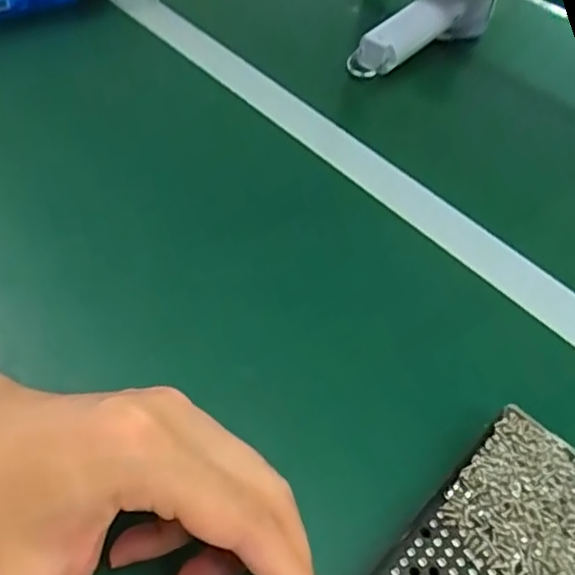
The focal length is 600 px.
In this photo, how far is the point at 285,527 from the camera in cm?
20.7

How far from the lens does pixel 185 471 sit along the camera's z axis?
18.2 cm

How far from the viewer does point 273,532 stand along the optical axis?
19.5cm

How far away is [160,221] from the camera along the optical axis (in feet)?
2.256

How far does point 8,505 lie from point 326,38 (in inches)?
25.85

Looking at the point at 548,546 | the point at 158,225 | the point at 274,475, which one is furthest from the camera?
the point at 158,225

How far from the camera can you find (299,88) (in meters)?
0.765

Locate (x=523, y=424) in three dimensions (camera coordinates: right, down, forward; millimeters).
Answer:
(114, 67, 296)

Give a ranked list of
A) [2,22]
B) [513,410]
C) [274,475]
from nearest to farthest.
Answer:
[274,475] < [513,410] < [2,22]

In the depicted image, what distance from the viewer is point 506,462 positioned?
0.282 metres

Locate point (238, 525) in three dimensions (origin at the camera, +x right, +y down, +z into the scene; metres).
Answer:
(-0.016, 0.078, 0.188)

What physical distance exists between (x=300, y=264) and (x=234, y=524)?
54.5 cm

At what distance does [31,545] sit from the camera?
0.168 m

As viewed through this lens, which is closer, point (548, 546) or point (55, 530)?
point (55, 530)

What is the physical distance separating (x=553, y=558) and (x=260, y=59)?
1.986 feet

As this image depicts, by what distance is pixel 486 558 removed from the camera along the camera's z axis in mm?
258

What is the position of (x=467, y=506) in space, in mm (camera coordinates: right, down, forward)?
(81, 99, 270)

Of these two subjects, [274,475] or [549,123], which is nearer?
[274,475]

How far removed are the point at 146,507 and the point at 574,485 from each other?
0.661ft

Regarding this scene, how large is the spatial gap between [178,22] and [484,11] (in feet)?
0.956

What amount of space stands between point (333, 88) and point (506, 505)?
0.616 metres

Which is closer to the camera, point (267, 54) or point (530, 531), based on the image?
point (530, 531)

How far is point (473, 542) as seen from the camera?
0.857 ft
